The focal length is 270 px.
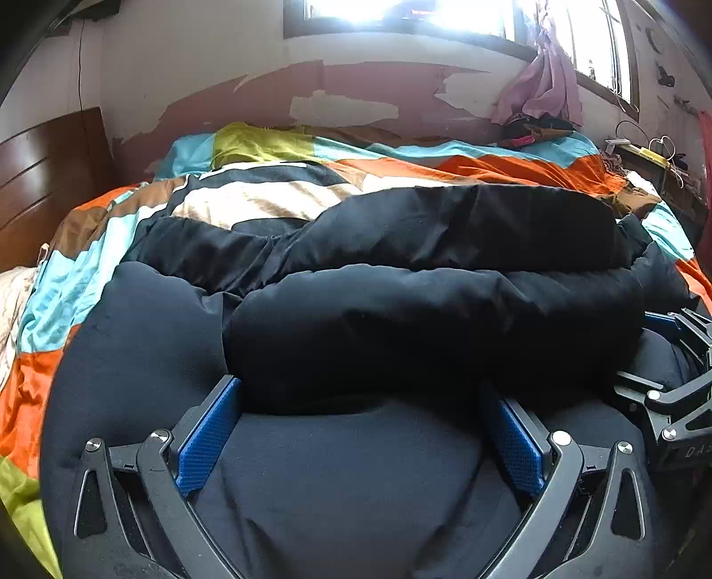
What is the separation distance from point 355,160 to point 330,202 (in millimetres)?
316

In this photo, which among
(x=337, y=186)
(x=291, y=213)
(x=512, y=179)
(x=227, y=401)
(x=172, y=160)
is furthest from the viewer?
(x=172, y=160)

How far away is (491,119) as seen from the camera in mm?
772

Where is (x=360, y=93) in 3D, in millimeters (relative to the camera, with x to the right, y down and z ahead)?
(11, -718, 751)

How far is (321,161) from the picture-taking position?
54.2 centimetres

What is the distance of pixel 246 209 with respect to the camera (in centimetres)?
29.1

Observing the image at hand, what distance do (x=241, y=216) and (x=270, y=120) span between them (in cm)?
77.0

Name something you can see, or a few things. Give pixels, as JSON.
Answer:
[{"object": "large black padded jacket", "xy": [401, 320]}, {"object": "cluttered side table", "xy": [640, 152]}]

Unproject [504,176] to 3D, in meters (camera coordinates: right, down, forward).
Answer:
(0.335, -0.281, 0.511)

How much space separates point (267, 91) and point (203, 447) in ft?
3.462

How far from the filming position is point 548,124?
26.27 inches

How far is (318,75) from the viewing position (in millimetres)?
699

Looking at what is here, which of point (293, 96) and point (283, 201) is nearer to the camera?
point (283, 201)

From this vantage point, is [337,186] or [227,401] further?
[337,186]

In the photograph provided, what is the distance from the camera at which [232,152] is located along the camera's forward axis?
575 millimetres

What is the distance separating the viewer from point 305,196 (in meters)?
0.311

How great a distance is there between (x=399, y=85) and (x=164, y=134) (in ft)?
3.067

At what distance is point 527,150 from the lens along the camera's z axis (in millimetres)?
657
